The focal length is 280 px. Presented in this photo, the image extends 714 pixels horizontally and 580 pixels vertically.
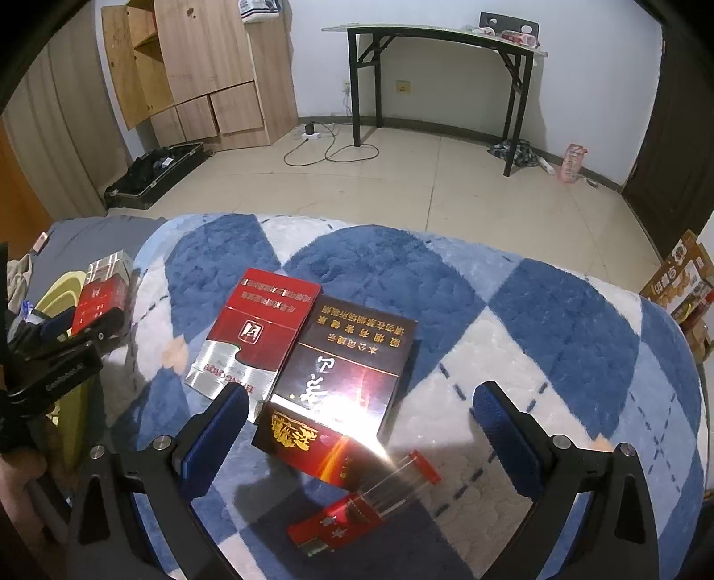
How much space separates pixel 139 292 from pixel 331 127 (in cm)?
177.9

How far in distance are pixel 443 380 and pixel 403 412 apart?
31mm

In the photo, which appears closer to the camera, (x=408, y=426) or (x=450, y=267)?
(x=408, y=426)

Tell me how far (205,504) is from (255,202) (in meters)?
1.174

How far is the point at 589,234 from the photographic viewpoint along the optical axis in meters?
0.948

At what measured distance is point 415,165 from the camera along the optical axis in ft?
3.950

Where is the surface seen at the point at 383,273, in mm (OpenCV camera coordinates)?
(17, -23, 192)

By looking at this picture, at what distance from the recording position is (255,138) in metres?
1.403

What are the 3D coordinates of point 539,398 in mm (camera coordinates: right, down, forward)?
(112, 58, 137)

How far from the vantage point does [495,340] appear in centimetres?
16.2

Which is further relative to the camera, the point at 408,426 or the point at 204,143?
the point at 204,143

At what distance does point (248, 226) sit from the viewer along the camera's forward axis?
231 mm

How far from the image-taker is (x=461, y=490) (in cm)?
11.8

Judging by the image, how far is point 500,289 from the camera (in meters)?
0.179

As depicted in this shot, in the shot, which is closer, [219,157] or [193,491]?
[193,491]

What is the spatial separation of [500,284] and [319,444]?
0.160 meters

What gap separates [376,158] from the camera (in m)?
1.251

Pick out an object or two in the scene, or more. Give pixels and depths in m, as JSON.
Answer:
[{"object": "red cap", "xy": [426, 468], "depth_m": 0.126}, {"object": "dark maroon box", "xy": [348, 375], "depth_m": 0.138}]
